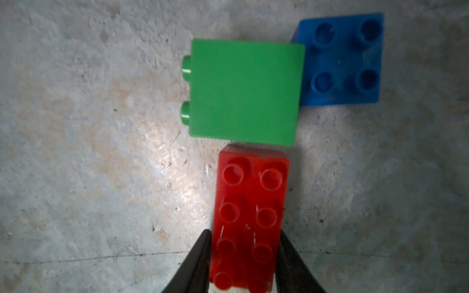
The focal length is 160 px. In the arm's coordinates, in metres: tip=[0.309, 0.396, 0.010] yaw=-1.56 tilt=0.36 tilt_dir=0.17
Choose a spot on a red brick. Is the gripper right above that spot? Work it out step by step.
Red brick: pixel (250, 203)
Spot straight below the gripper: (239, 238)
Error right in the image ≈ 0.006 m
Error up in the image ≈ 0.028 m
Image right, in the arm's axes = (cos(yaw), sin(yaw)) = (cos(-1.56), sin(-1.56)) = (0.011, -1.000)
Image up, in the arm's axes = (-sin(yaw), cos(yaw)) = (1.000, 0.011)
Move = error right × image right + error up × image up = 0.006 × (0.011, -1.000) + 0.028 × (1.000, 0.011) = (0.028, -0.006) m
Goal = tip + move = (0.309, 0.396) + (0.028, -0.006) = (0.337, 0.390) m
Distance to move = √(0.028² + (-0.006)²) = 0.029 m
Lined up (within 0.02 m)? 0.029 ≥ 0.02, so no
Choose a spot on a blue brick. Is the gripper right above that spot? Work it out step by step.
Blue brick: pixel (340, 63)
Spot straight below the gripper: (239, 238)
Error right in the image ≈ 0.041 m
Error up in the image ≈ 0.084 m
Image right, in the arm's axes = (cos(yaw), sin(yaw)) = (cos(-1.56), sin(-1.56)) = (0.011, -1.000)
Image up, in the arm's axes = (-sin(yaw), cos(yaw)) = (1.000, 0.011)
Move = error right × image right + error up × image up = 0.041 × (0.011, -1.000) + 0.084 × (1.000, 0.011) = (0.084, -0.040) m
Goal = tip + move = (0.309, 0.396) + (0.084, -0.040) = (0.393, 0.356) m
Distance to move = √(0.084² + (-0.040)²) = 0.093 m
Lined up (within 0.02 m)? 0.093 ≥ 0.02, so no
